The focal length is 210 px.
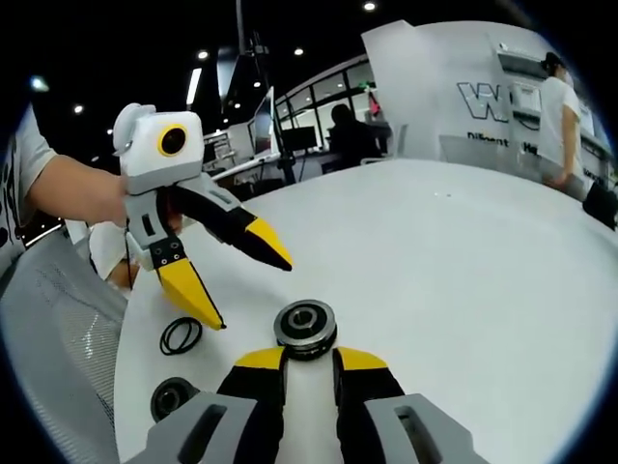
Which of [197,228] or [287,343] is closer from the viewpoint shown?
[287,343]

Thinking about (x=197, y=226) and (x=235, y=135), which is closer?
(x=197, y=226)

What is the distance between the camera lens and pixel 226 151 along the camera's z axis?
438.3cm

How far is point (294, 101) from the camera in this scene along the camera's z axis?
12.552 ft

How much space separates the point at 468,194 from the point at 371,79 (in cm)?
343.5

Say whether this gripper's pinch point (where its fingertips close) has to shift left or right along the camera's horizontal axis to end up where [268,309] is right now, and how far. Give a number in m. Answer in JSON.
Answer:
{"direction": "left", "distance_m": 0.041}

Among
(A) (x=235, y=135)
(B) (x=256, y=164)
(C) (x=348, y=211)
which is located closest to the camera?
(C) (x=348, y=211)

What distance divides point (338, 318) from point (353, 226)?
16.7 cm

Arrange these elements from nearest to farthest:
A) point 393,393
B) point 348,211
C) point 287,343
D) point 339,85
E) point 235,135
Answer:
1. point 393,393
2. point 287,343
3. point 348,211
4. point 339,85
5. point 235,135

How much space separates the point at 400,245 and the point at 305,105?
4.670 meters

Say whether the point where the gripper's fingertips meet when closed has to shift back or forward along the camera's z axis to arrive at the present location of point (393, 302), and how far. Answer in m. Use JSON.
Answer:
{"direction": "forward", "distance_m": 0.026}

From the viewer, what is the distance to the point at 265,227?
165 mm

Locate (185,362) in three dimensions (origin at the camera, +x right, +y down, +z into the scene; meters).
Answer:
(-0.101, 0.093, 0.124)

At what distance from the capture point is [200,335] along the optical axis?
5.81 inches

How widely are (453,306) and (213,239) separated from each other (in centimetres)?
37.4

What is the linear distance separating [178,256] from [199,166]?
3.71 inches

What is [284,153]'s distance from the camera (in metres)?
0.666

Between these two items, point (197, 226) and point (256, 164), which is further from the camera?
point (256, 164)

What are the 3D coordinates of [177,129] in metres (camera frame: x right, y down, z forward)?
(-0.107, -0.093, 0.118)

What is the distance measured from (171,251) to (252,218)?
0.243 feet

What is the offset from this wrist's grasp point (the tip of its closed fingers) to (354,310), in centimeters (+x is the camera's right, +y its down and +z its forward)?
(3.0, -1.1, 2.7)

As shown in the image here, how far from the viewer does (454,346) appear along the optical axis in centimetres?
10.0

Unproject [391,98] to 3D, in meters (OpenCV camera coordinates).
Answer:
(0.964, -1.776, 1.842)

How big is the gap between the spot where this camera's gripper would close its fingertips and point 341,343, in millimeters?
17

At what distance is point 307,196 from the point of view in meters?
0.495

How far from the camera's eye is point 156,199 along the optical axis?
13.0 centimetres

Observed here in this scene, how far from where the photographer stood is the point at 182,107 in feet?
8.925
